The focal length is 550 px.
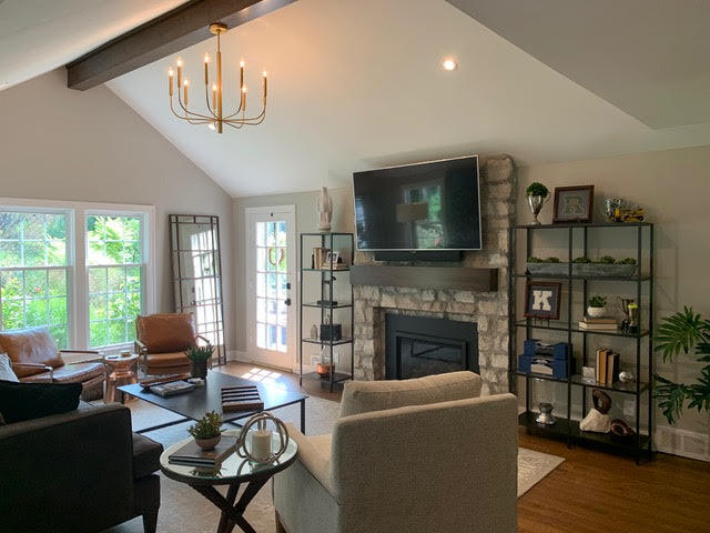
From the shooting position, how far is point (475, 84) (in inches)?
162

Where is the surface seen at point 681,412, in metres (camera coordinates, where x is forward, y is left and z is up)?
(4.05, -2.39, -1.07)

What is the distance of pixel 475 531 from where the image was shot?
2.48 m

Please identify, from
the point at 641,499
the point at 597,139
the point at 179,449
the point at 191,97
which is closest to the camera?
the point at 179,449

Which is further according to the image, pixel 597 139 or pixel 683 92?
pixel 597 139

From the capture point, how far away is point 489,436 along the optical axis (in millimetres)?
2465

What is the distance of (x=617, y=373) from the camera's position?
4199mm

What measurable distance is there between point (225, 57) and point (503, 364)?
144 inches

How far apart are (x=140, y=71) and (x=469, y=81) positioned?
342 cm

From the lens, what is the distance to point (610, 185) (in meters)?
4.33

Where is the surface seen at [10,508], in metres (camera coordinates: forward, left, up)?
(2.45, 1.53, -1.07)

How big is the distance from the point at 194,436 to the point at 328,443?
2.48ft

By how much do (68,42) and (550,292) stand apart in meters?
3.81

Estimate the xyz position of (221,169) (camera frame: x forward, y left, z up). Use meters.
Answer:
(6.84, 1.65, 1.20)

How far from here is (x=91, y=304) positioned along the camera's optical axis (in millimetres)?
6066

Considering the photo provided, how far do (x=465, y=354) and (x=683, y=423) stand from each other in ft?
5.96

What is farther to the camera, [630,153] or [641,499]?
[630,153]

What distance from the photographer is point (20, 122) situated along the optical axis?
5402mm

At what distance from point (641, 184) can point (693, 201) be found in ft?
1.22

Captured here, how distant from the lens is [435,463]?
92.9 inches

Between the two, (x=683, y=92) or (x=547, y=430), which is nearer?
(x=683, y=92)

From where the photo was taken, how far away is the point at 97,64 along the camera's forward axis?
5.17m

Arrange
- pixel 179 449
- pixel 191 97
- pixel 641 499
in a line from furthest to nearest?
pixel 191 97 → pixel 641 499 → pixel 179 449
